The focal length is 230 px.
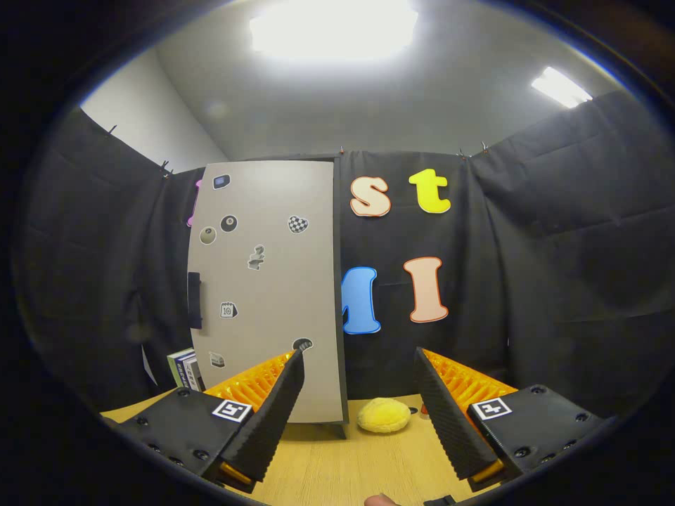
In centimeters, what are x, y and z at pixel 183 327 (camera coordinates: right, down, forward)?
(-77.2, 39.8, 89.0)

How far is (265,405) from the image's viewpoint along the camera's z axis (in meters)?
0.075

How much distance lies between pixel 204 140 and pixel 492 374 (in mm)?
3337

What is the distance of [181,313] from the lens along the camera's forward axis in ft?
2.987

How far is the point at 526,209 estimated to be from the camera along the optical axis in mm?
628

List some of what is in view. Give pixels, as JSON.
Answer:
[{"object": "dark handle", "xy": [194, 300]}, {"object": "small yellow shoe", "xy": [384, 414]}, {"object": "shoe cabinet", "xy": [265, 281]}, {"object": "wooden table", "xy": [342, 464]}]

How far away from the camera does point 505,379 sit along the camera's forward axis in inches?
23.28

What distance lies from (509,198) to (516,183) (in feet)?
0.275

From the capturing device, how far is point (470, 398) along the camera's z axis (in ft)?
0.229

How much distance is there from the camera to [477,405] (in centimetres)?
5.8

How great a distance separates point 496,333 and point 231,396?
0.919 m

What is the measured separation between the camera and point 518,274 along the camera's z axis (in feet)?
2.104

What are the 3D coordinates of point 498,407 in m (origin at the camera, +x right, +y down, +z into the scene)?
(0.059, 0.068, 0.051)

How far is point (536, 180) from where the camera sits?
0.578 meters
